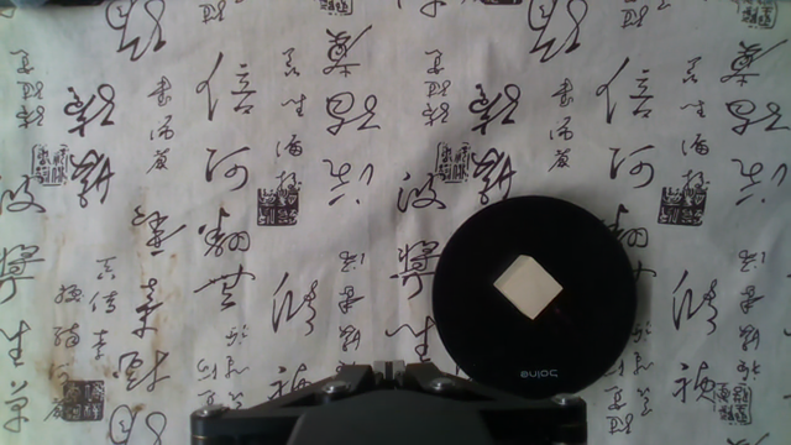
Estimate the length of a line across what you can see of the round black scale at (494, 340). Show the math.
True size ≈ 14.9 cm
Edges: (433, 297), (635, 297)
Size in the image = 635 - 433 = 202 px
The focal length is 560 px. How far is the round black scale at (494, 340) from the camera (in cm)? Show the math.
Depth = focal length · true size / size in the image = 560 · 14.9 / 202 = 41.3 cm
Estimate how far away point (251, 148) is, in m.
0.423
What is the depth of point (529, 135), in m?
0.426
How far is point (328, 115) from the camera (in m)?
0.424
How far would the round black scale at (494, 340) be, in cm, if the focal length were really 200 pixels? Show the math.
Depth = focal length · true size / size in the image = 200 · 14.9 / 202 = 14.8 cm
